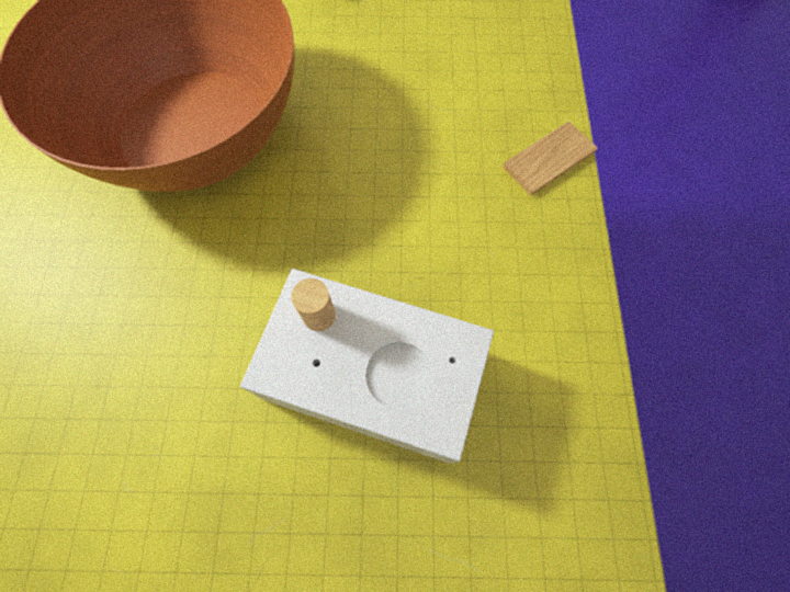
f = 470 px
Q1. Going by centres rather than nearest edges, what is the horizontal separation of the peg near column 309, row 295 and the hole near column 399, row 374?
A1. 5.9 centimeters

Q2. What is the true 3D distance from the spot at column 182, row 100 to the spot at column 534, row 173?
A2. 29.4 centimeters

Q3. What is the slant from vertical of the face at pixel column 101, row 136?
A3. 38°

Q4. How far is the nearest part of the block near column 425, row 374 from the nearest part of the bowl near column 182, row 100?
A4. 8.4 centimeters

